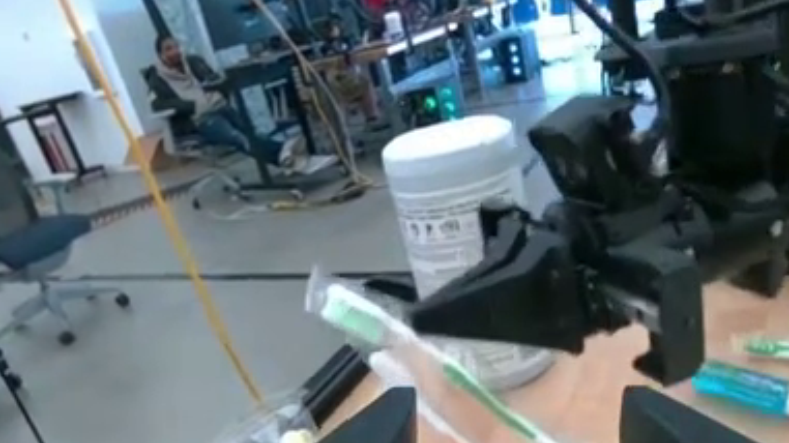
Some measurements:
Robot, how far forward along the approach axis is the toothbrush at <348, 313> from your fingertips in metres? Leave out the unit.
0.19

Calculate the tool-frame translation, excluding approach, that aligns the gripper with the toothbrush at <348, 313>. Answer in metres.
left by 0.06, down by 0.06

